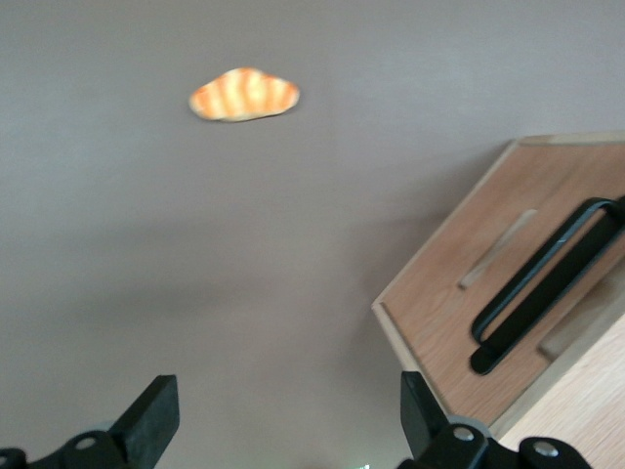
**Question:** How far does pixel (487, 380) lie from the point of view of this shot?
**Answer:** 12.9 in

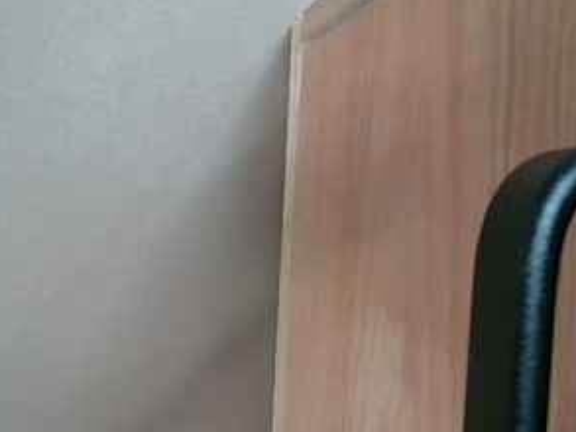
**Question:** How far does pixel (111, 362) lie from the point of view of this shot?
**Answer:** 13.1 in

